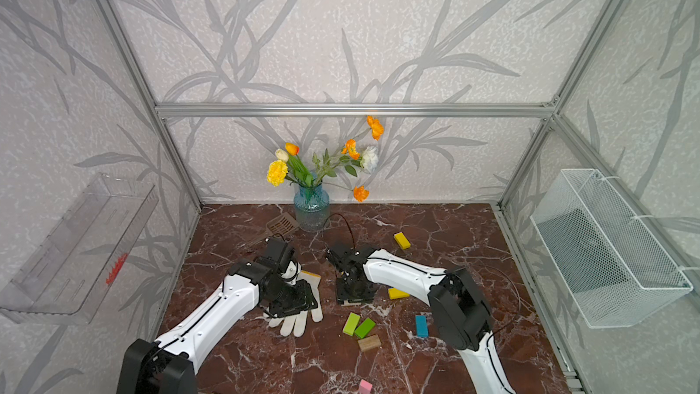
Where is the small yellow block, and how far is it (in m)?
(399, 236), 1.127 m
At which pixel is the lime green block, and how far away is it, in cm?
(353, 320), 92.5 cm
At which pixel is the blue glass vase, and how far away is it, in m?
(316, 221), 1.168 m
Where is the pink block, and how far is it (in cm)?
(365, 387), 76.8 cm
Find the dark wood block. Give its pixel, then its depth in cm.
(372, 342), 88.2 cm
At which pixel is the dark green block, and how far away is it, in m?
(364, 329), 0.907 m
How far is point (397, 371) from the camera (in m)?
0.845
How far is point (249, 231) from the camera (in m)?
1.154
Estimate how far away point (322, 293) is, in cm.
99.0
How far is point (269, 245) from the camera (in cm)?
68.4
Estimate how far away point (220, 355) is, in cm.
87.3
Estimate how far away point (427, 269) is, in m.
0.612
